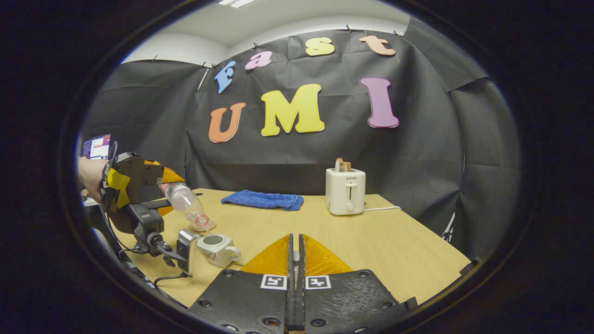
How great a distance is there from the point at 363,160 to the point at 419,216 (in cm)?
46.8

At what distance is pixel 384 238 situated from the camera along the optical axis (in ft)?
0.95

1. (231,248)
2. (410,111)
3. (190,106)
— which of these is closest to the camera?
(231,248)

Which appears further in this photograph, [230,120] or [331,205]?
[230,120]

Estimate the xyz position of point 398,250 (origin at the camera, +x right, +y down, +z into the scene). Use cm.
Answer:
(22.0, 19.9, 22.5)

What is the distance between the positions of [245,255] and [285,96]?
85.6 cm

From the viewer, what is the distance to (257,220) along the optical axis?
1.514 feet

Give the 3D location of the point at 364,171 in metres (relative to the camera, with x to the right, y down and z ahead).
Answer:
(0.317, 0.004, 0.659)

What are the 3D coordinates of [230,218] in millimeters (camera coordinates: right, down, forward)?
(-238, 192, 459)

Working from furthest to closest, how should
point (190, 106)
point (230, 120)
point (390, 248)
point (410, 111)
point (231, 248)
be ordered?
point (190, 106) > point (230, 120) > point (410, 111) > point (390, 248) > point (231, 248)

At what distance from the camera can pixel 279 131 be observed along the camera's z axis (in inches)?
30.32

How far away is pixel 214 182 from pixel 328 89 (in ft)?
3.20

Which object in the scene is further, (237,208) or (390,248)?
(237,208)

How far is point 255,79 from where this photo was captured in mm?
818

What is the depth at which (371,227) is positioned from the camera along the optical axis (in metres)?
0.36

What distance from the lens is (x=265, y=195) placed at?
0.69 m

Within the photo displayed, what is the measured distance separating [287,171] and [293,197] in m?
0.16

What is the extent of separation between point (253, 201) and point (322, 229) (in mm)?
354

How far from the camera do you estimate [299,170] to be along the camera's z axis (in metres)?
0.74

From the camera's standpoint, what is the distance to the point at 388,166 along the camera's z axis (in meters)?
0.61

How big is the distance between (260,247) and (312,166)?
50.3 cm

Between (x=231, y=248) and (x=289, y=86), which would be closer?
(x=231, y=248)

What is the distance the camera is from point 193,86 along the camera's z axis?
95.0 cm
